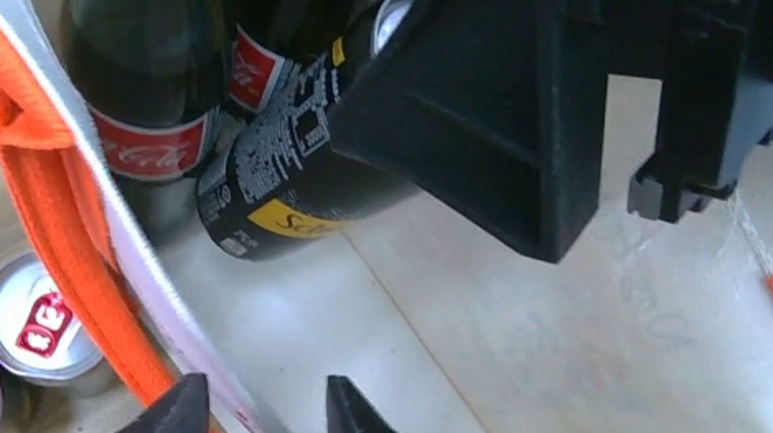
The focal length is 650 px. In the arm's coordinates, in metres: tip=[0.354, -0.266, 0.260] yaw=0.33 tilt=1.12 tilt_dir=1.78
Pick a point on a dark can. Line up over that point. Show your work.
Dark can: pixel (279, 191)
Where the gripper would land: (185, 429)
Gap right in the picture ~ 0.019 m
Gap up in the picture ~ 0.081 m
Picture right, in the arm's axes = (cos(yaw), sin(yaw)) = (cos(0.33), sin(0.33)) = (0.946, 0.324)
Picture up, in the arm's axes = (-sin(yaw), cos(yaw)) = (-0.324, 0.946)
Move = gap right * picture right + gap up * picture up = 0.019 * (0.946, 0.324) + 0.081 * (-0.324, 0.946) = (-0.008, 0.083) m
Target = tip + move = (0.354, -0.266) + (-0.008, 0.083) = (0.346, -0.183) m
Distance to move = sqrt((-0.008)**2 + 0.083**2) = 0.083 m
Lined up already (within 0.02 m)? 0.083 >= 0.02, so no
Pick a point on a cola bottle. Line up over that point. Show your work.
Cola bottle: pixel (147, 20)
Where the gripper would land: (185, 429)
Gap right in the picture ~ -0.031 m
Gap up in the picture ~ 0.109 m
Picture right, in the arm's axes = (cos(yaw), sin(yaw)) = (cos(0.33), sin(0.33)) = (0.946, 0.324)
Picture up, in the arm's axes = (-sin(yaw), cos(yaw)) = (-0.324, 0.946)
Move = gap right * picture right + gap up * picture up = -0.031 * (0.946, 0.324) + 0.109 * (-0.324, 0.946) = (-0.065, 0.093) m
Target = tip + move = (0.354, -0.266) + (-0.065, 0.093) = (0.289, -0.173) m
Distance to move = sqrt((-0.065)**2 + 0.093**2) = 0.113 m
Lined up already (within 0.02 m)? 0.113 >= 0.02, so no
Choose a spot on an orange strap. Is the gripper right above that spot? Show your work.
Orange strap: pixel (45, 168)
Where the gripper would land: (185, 429)
Gap right in the picture ~ -0.054 m
Gap up in the picture ~ 0.053 m
Picture right, in the arm's axes = (cos(yaw), sin(yaw)) = (cos(0.33), sin(0.33)) = (0.946, 0.324)
Picture up, in the arm's axes = (-sin(yaw), cos(yaw)) = (-0.324, 0.946)
Move = gap right * picture right + gap up * picture up = -0.054 * (0.946, 0.324) + 0.053 * (-0.324, 0.946) = (-0.068, 0.033) m
Target = tip + move = (0.354, -0.266) + (-0.068, 0.033) = (0.286, -0.233) m
Distance to move = sqrt((-0.068)**2 + 0.033**2) = 0.076 m
Lined up (within 0.02 m)? 0.076 >= 0.02, so no
